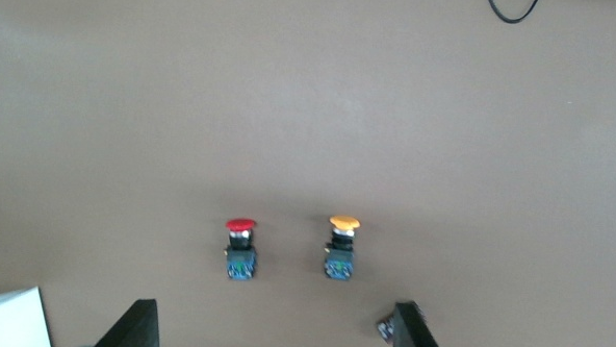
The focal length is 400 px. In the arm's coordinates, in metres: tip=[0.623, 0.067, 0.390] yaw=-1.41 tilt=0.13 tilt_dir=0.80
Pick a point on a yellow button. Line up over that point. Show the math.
Yellow button: pixel (343, 222)
Spot straight below the gripper: (318, 206)
Gap right in the image ≈ 0.034 m
Gap up in the image ≈ -0.019 m
Image right, in the arm's axes = (cos(yaw), sin(yaw)) = (cos(-1.41), sin(-1.41)) = (0.160, -0.987)
Image up, in the arm's axes = (-sin(yaw), cos(yaw)) = (0.987, 0.160)
Move = gap right * image right + gap up * image up = 0.034 * (0.160, -0.987) + (-0.019) * (0.987, 0.160) = (-0.013, -0.037) m
New position = tip + move = (0.623, 0.067) + (-0.013, -0.037) = (0.610, 0.030) m
Length of the move = sqrt((-0.013)^2 + (-0.037)^2) = 0.039 m
Lined up already (within 0.02 m)? 0.039 >= 0.02, so no
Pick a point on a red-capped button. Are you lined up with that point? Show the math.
Red-capped button: pixel (237, 224)
Spot straight below the gripper: (318, 206)
Gap right in the image ≈ -0.107 m
Gap up in the image ≈ -0.022 m
Image right, in the arm's axes = (cos(yaw), sin(yaw)) = (cos(-1.41), sin(-1.41)) = (0.160, -0.987)
Image up, in the arm's axes = (-sin(yaw), cos(yaw)) = (0.987, 0.160)
Move = gap right * image right + gap up * image up = -0.107 * (0.160, -0.987) + (-0.022) * (0.987, 0.160) = (-0.039, 0.102) m
New position = tip + move = (0.623, 0.067) + (-0.039, 0.102) = (0.584, 0.169) m
Length of the move = sqrt((-0.039)^2 + 0.102^2) = 0.109 m
Lined up (within 0.02 m)? 0.109 >= 0.02, so no
